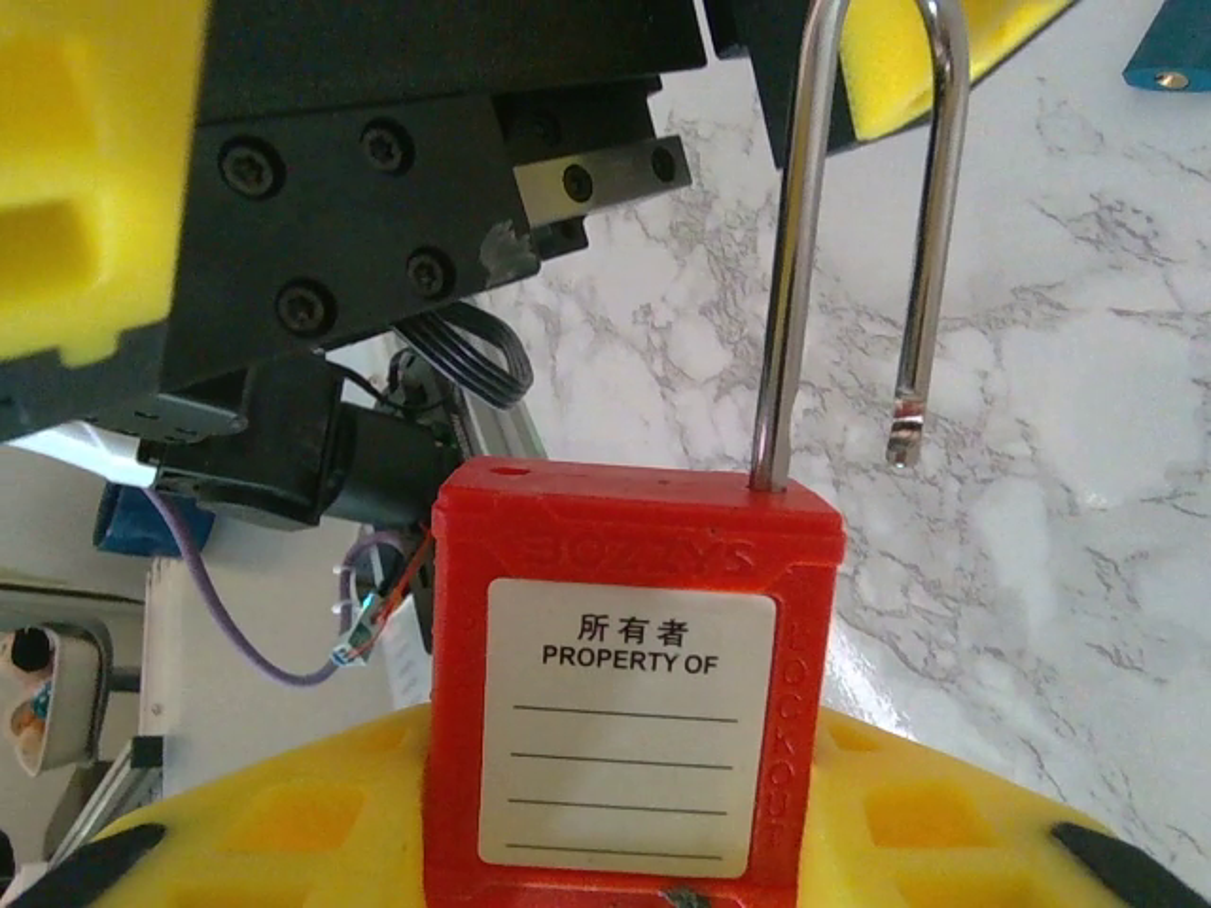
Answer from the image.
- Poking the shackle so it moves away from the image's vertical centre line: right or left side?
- Left.
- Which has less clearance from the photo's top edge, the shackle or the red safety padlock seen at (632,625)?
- The shackle.
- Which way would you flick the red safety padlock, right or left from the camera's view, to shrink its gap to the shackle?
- Right.
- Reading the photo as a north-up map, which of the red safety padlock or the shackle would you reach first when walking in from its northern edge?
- The shackle.
